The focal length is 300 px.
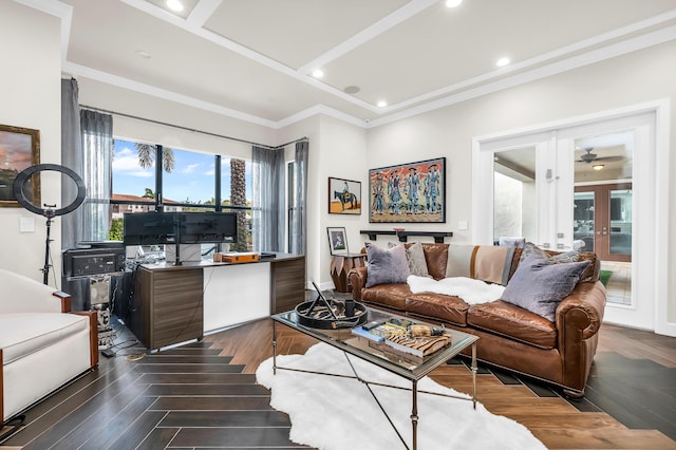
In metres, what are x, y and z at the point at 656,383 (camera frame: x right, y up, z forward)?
(2.20, -1.10, 2.07)

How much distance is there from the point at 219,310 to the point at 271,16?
2.91 m

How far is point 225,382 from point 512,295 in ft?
7.49

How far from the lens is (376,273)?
3279 millimetres

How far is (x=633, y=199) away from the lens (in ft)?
10.3

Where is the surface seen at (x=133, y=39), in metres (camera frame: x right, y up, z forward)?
(-2.10, 1.90, 3.08)

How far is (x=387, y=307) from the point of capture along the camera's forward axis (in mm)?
3012

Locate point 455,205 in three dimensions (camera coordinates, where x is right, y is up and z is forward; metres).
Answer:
(1.69, 0.28, 4.31)

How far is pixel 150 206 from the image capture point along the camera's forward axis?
4.35 meters

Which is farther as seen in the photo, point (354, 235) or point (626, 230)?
point (354, 235)

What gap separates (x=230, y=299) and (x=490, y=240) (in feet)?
11.2

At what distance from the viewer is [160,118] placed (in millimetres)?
4273

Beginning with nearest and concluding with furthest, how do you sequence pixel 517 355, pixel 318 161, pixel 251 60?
pixel 517 355 < pixel 251 60 < pixel 318 161

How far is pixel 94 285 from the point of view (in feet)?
8.35

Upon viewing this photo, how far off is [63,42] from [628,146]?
235 inches

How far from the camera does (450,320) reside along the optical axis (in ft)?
8.25

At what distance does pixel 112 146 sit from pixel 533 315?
4817 millimetres

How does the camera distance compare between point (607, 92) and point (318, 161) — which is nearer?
point (607, 92)

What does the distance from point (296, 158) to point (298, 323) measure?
3.64 meters

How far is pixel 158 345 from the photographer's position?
261 cm

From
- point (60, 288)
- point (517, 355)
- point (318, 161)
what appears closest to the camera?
point (517, 355)

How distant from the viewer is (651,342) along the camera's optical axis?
2752 mm
